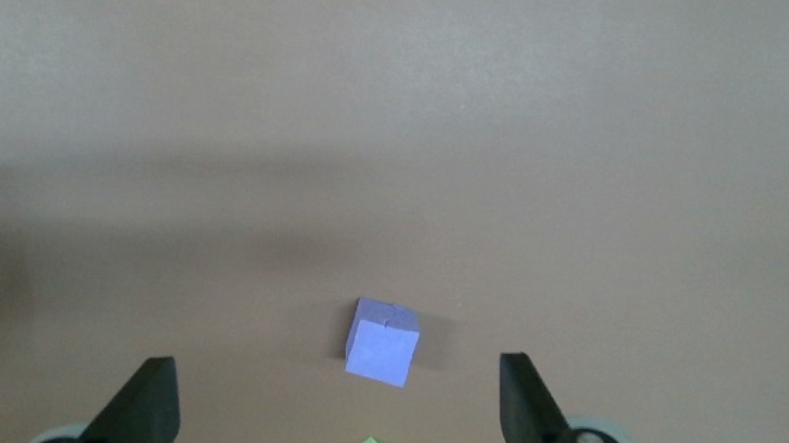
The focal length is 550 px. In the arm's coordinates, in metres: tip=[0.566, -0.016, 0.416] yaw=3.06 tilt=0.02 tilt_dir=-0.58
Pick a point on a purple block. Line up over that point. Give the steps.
Purple block: at (383, 336)
Going straight down, the gripper lands at: (369, 176)
Error right in the image ≈ 0.012 m
Error up in the image ≈ -0.152 m
Image right, in the arm's axes = (cos(yaw), sin(yaw)) = (cos(3.06), sin(3.06)) = (-0.997, 0.082)
Image up, in the arm's axes = (-sin(yaw), cos(yaw)) = (-0.082, -0.997)
Move = error right * image right + error up * image up = 0.012 * (-0.997, 0.082) + (-0.152) * (-0.082, -0.997) = (0.000, 0.153) m
Goal = tip + move = (0.566, -0.016) + (0.000, 0.153) = (0.566, 0.137) m
Length of the move = sqrt(0.000^2 + 0.153^2) = 0.153 m
Lined up before moving (within 0.02 m)? 0.153 >= 0.02, so no
